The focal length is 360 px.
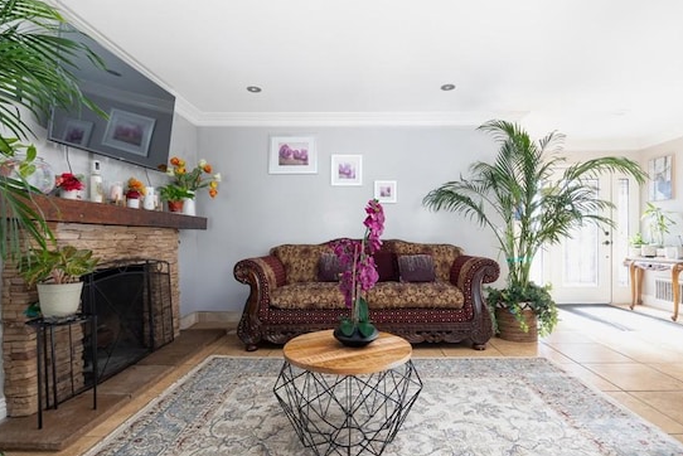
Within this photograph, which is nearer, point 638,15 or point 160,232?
point 638,15

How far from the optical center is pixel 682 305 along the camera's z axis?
14.0 feet

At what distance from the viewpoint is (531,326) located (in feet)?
10.7

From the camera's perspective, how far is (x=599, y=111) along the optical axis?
12.9 feet

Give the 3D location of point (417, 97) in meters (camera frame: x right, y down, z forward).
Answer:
(0.77, -1.30, 3.60)

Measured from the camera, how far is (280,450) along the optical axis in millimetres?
1640

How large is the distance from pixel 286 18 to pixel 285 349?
2.04 metres

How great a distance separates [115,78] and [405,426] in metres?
2.87

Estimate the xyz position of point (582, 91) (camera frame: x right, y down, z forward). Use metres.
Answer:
(2.35, -1.33, 3.40)

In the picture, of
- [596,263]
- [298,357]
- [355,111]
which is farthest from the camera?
[596,263]

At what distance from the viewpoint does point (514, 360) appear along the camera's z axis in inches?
109

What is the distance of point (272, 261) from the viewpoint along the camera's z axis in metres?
3.52

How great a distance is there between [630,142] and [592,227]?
54.2 inches

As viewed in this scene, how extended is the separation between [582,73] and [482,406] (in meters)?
2.88

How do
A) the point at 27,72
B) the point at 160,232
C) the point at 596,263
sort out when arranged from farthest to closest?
the point at 596,263, the point at 160,232, the point at 27,72

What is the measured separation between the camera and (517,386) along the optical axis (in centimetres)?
229

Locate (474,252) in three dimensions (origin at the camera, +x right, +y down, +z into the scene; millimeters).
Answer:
(1535, 287, 4033)

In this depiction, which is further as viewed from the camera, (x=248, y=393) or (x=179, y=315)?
(x=179, y=315)

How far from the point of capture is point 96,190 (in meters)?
2.57

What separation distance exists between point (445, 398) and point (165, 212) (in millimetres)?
2684

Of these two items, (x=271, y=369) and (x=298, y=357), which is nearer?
(x=298, y=357)

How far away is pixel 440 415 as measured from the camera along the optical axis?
1.94m

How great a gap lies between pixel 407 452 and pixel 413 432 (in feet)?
0.58
